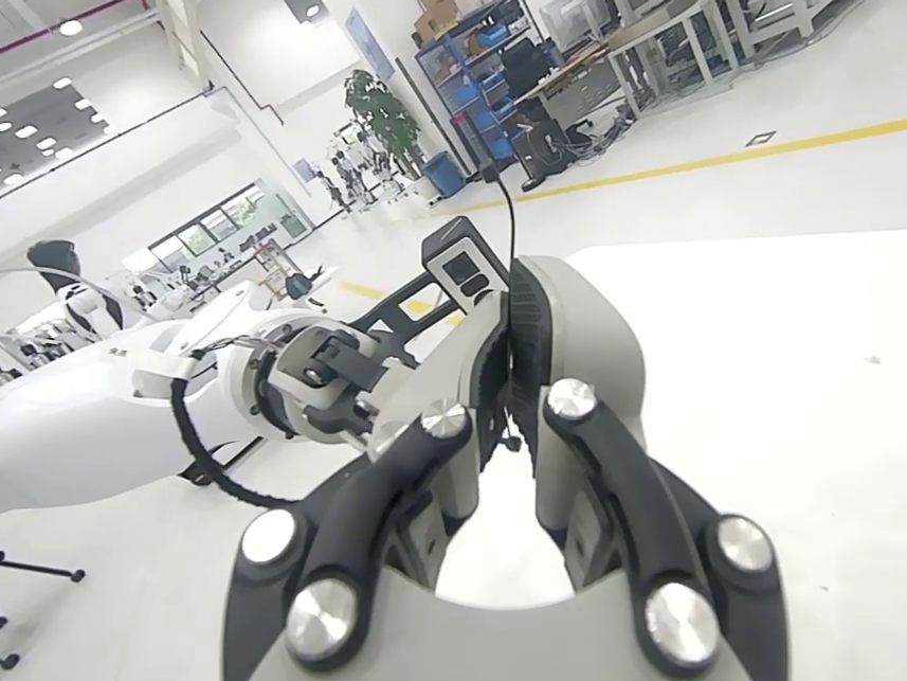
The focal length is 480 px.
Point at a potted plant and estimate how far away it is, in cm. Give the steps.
Position in the image: (378, 111)
Edges: (348, 77), (422, 162)
Apparent size = √((422 - 348)² + (162 - 77)²) = 113 px
Real size ≈ 125.7 cm
Depth = focal length × real size / apparent size = 480 × 125.7 / 113 = 533.9 cm
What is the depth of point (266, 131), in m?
6.37
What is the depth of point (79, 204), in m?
5.77
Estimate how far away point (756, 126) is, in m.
2.67
